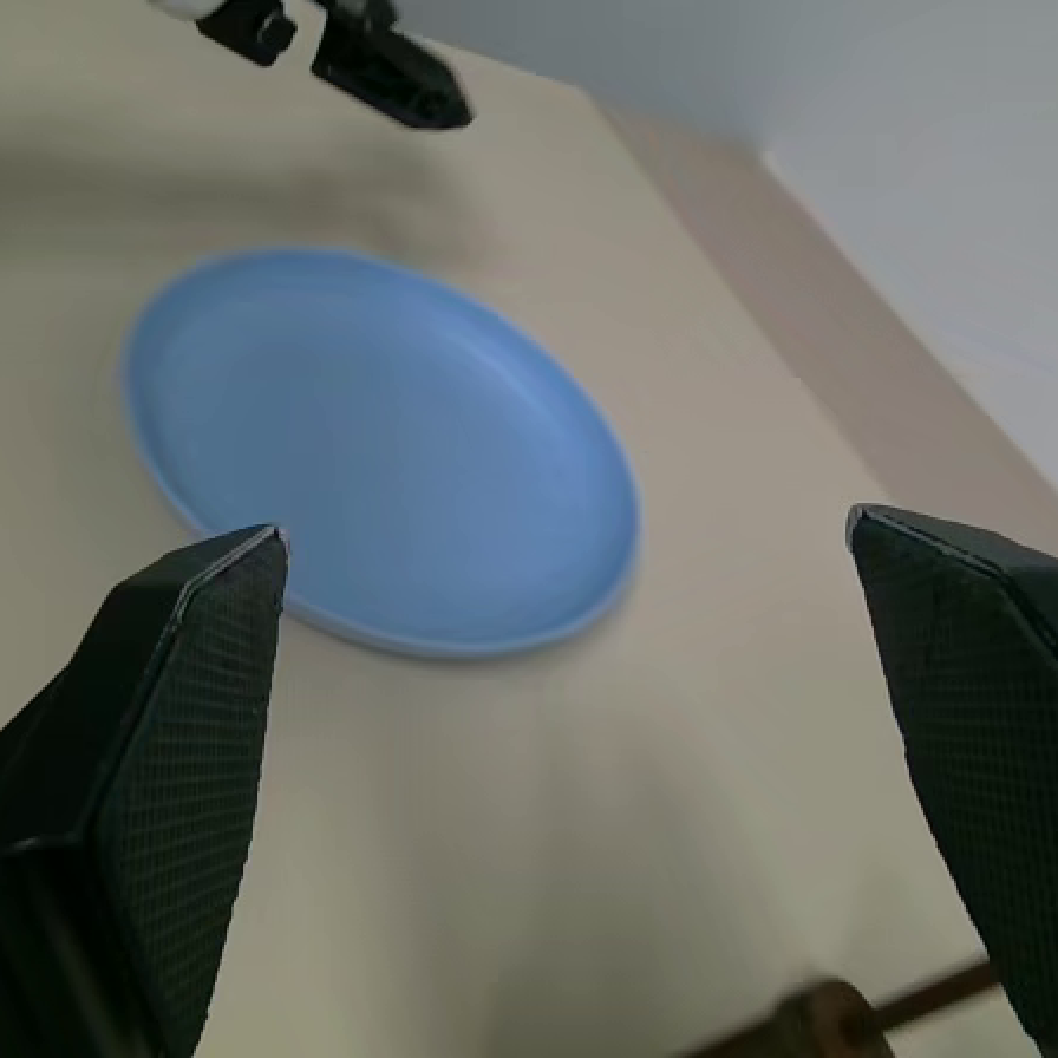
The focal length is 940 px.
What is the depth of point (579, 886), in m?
0.268
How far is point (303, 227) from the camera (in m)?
0.434
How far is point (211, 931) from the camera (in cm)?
7.6
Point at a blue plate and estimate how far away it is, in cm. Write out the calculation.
Position in the image: (327, 395)
Opposite edges: (183, 279), (584, 624)
Apparent span = sqrt((584 - 183)^2 + (624 - 279)^2) = 529 px
Actual span ≈ 18.8 cm
Distance = focal length * actual span / apparent span = 940 * 18.8 / 529 = 33.4 cm
